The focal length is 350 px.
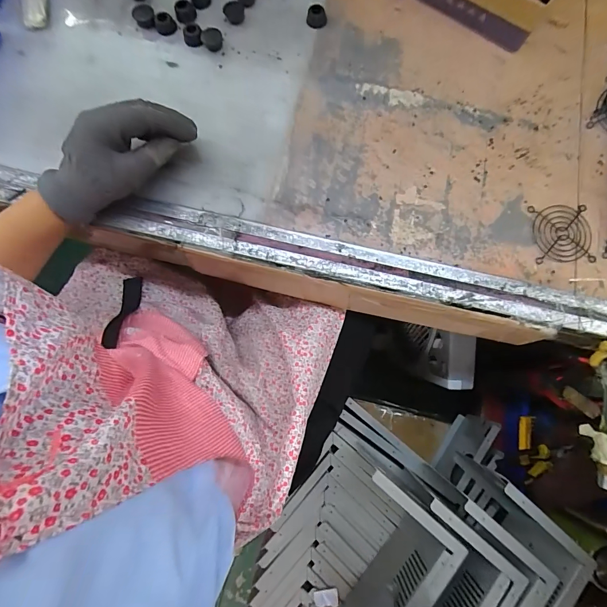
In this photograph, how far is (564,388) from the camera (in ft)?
1.60

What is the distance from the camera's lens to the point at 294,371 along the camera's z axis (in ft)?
1.29

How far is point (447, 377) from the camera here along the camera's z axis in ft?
2.00

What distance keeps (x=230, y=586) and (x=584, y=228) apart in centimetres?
118.5

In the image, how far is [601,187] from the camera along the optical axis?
1.228ft

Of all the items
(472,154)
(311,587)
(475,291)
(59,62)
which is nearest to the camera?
(475,291)

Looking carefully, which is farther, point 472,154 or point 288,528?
point 288,528

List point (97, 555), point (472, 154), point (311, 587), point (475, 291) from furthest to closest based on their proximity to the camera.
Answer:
point (311, 587), point (472, 154), point (475, 291), point (97, 555)

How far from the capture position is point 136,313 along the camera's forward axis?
0.47 meters

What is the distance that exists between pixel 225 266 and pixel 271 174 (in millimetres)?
117

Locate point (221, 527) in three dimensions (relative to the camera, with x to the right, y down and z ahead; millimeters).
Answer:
(-68, 192, 308)

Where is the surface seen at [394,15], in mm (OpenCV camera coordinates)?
(120, -372, 434)

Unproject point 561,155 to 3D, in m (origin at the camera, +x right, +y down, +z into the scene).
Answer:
(0.310, -0.177, 0.386)

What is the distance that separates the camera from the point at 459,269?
0.36 metres

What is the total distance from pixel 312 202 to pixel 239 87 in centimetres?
17.4

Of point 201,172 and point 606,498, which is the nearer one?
point 201,172

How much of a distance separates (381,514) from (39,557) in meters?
0.58

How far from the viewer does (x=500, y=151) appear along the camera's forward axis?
0.39 meters

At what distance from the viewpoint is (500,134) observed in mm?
395

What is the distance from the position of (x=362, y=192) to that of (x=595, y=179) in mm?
276

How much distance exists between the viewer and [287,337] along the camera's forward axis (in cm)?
41.7

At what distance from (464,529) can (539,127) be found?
520 mm
